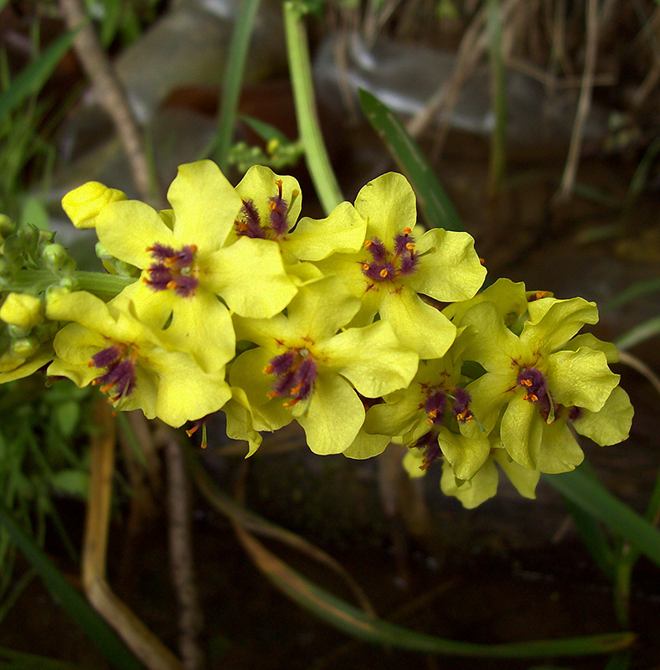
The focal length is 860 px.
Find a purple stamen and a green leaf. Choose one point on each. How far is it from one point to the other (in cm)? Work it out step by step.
Purple stamen: at (292, 375), depth ≈ 9.2 cm
Green leaf: at (411, 164), depth ≈ 12.1 cm
Difference in the image plane ≈ 3.2 cm
Depth difference = 12.1 - 9.2 = 2.9 cm
Total distance = sqrt(difference in the image plane^2 + depth difference^2) = sqrt(3.2^2 + 2.9^2) = 4.3 cm
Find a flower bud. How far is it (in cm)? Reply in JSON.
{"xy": [89, 203], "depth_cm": 9.5}
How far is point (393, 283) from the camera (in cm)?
9.6
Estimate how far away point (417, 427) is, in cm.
9.7
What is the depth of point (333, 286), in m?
0.09
